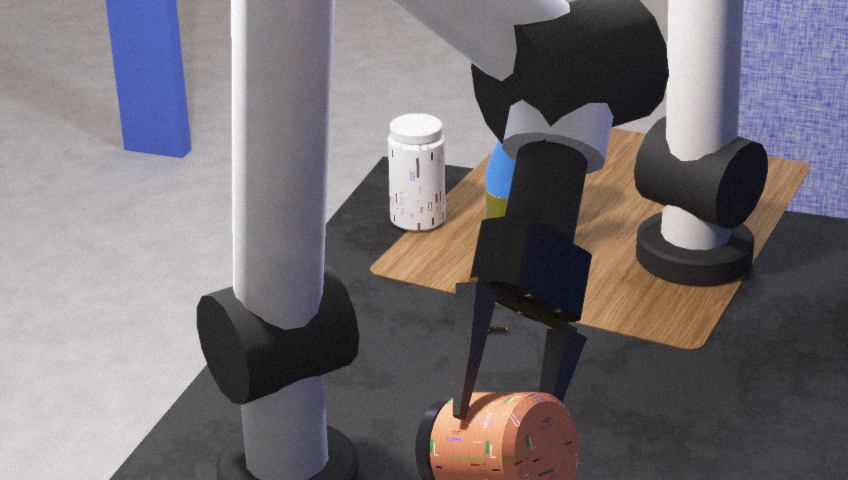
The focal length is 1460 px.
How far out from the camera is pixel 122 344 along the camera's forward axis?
2.810 metres

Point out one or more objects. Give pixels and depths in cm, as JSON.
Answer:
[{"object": "jar", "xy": [416, 172], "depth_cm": 181.9}]

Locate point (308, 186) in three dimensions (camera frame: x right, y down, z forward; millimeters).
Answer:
(-95, -44, 1200)

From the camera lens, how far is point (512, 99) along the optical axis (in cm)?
110.3

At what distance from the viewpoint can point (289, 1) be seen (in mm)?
1092

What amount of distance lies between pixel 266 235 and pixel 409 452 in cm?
34.6

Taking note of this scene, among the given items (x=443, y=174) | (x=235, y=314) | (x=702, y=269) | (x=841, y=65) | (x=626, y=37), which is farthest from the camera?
(x=841, y=65)

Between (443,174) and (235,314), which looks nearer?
(235,314)

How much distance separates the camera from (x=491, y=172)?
1691mm

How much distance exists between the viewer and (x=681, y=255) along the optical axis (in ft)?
5.676

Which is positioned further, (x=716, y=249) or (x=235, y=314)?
(x=716, y=249)

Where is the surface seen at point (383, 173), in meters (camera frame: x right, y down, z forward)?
(-0.056, -0.092, 2.020)

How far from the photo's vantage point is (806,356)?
1603 millimetres

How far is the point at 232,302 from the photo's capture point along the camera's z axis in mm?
1279

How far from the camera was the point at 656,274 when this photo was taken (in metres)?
1.751

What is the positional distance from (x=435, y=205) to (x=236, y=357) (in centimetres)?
61.5

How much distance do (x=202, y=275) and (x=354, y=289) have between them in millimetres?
1346

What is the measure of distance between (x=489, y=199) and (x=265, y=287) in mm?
511
